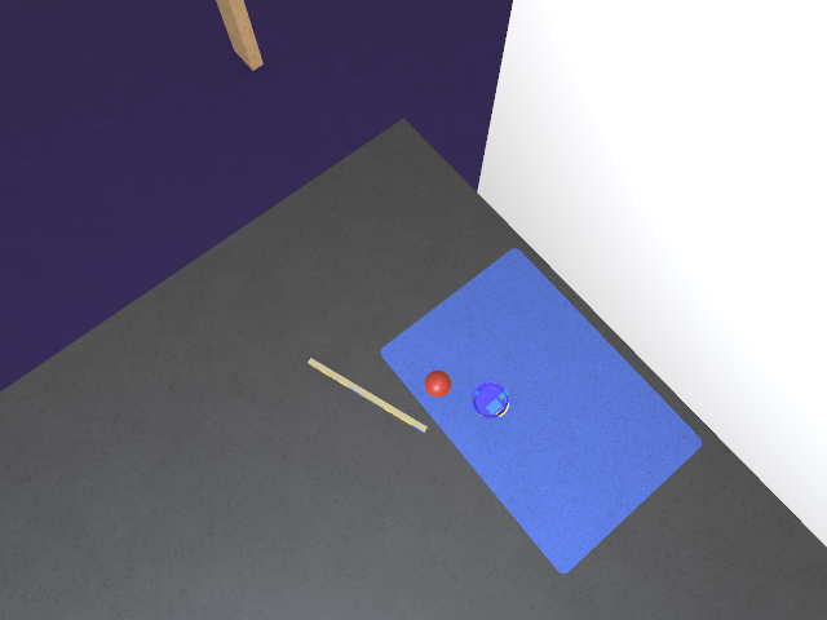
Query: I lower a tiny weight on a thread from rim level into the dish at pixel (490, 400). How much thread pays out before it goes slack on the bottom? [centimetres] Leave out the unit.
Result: 1.6
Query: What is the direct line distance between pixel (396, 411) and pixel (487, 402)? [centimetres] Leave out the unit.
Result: 14.5
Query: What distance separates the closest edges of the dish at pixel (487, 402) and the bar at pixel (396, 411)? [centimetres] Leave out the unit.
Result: 7.7
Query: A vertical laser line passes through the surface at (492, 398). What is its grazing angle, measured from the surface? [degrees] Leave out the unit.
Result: 89
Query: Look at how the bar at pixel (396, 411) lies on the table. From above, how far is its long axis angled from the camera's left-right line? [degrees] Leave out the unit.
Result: 31
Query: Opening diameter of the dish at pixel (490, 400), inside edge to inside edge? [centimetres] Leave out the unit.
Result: 5.5
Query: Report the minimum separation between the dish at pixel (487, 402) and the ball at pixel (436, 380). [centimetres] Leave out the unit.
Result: 3.5
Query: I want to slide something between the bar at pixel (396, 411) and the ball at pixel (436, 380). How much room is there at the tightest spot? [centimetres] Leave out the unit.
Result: 4.4
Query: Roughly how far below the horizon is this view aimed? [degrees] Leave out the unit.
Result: 70
